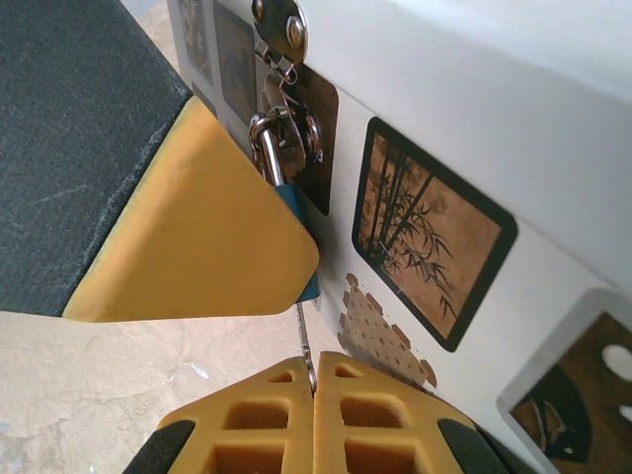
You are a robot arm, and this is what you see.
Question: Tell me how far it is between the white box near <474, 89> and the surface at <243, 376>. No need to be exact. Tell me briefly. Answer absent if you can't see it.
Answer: Close to 19 centimeters.

